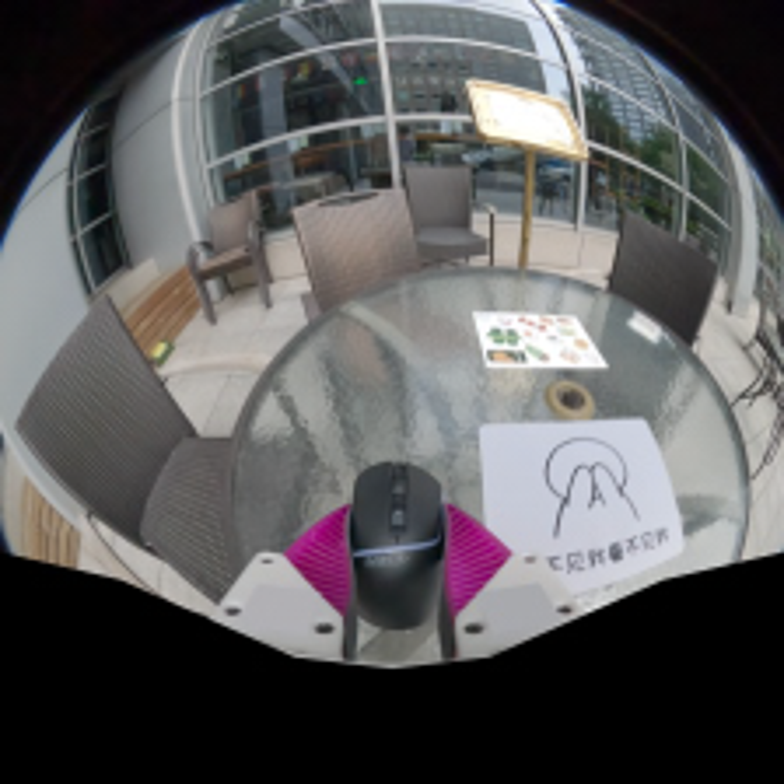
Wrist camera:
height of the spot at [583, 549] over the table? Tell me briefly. Its height is 0.0 inches.
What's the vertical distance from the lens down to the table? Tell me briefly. It's 11.6 inches up.
